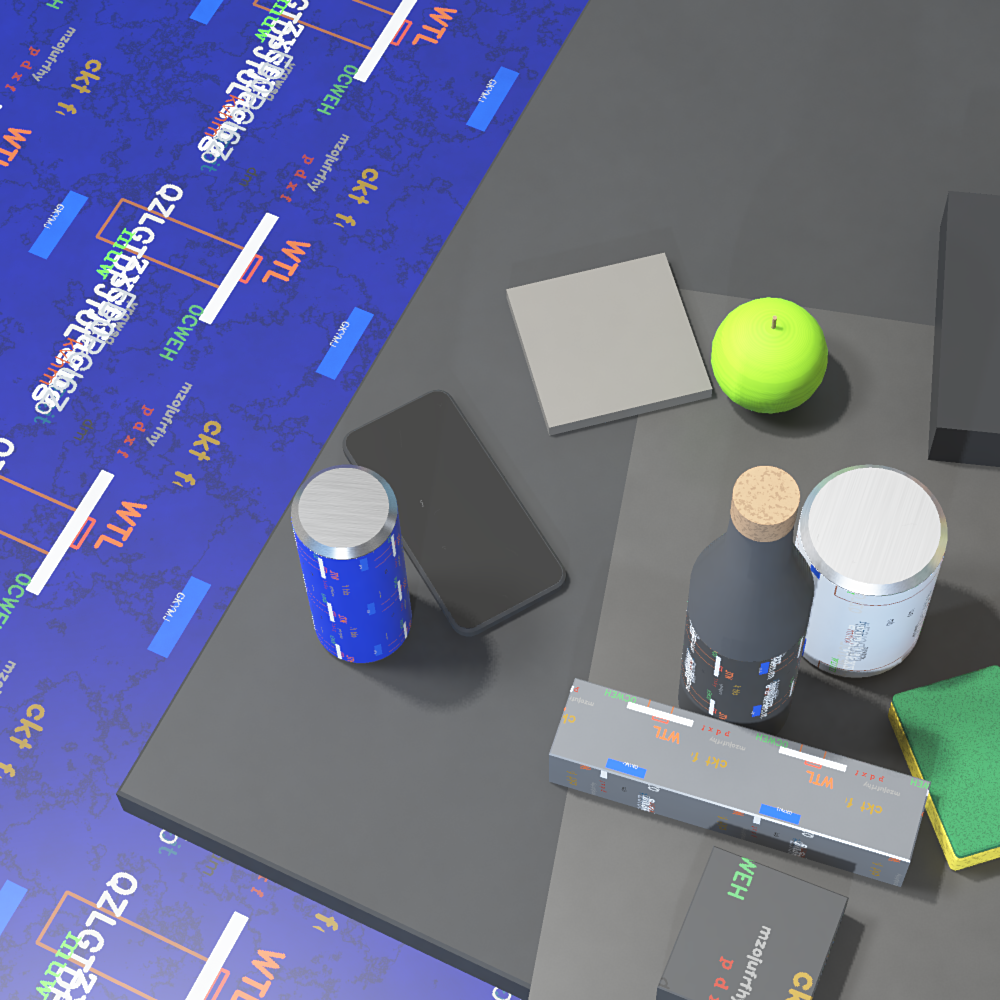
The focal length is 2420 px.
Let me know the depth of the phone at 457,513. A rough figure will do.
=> Maybe 1.3 meters.
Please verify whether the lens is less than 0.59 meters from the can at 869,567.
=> no
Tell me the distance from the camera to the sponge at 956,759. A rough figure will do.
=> Roughly 1.2 meters from the viewpoint.
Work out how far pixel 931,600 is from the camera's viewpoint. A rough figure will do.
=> It's 1.3 meters away.
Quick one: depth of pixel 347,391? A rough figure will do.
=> I'd estimate 2.4 meters.
